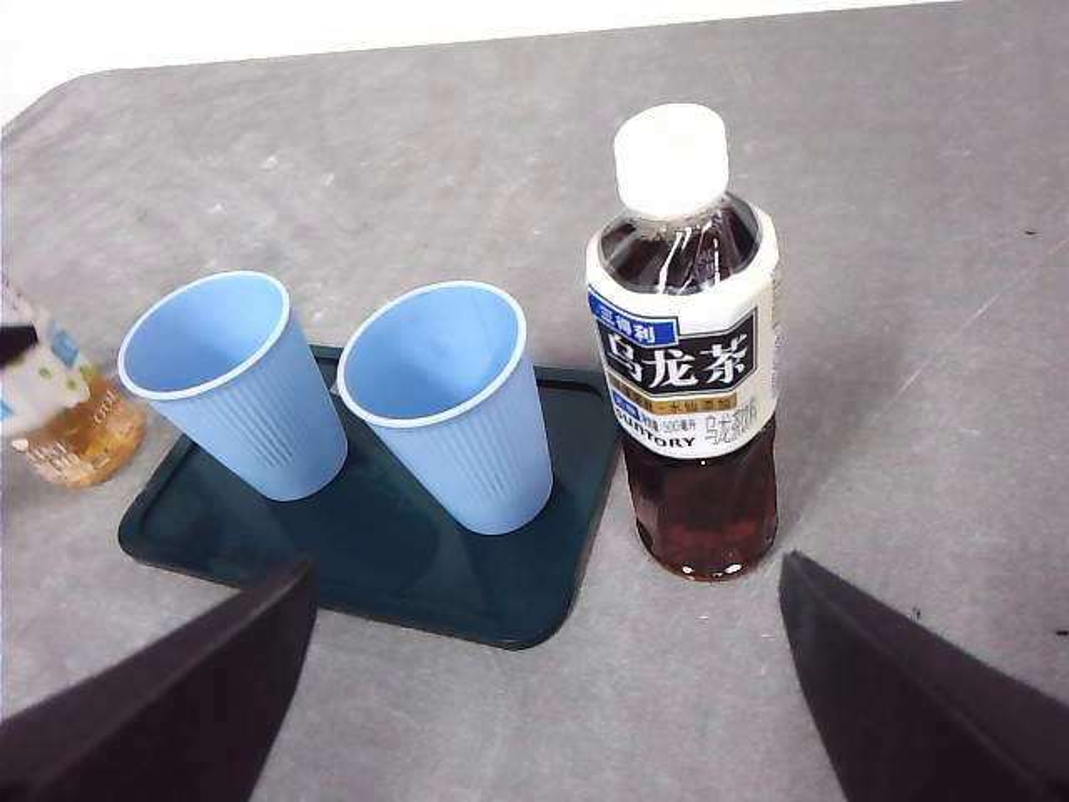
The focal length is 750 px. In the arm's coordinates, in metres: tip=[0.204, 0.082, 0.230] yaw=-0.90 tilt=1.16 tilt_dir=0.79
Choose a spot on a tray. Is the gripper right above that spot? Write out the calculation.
Tray: pixel (358, 562)
Spot straight below the gripper: below the image
Offset right in the image ~ -0.152 m
Offset up in the image ~ 0.143 m
Image right, in the arm's axes = (cos(yaw), sin(yaw)) = (cos(-0.90), sin(-0.90)) = (0.622, -0.783)
Image up, in the arm's axes = (-sin(yaw), cos(yaw)) = (0.783, 0.622)
Move = offset right * image right + offset up * image up = -0.152 * (0.622, -0.783) + 0.143 * (0.783, 0.622) = (0.017, 0.208) m
Goal = tip + move = (0.204, 0.082) + (0.017, 0.208) = (0.221, 0.290) m
Length of the move = sqrt(0.017**2 + 0.208**2) = 0.209 m
Lined up (within 0.02 m)? 0.209 >= 0.02, so no
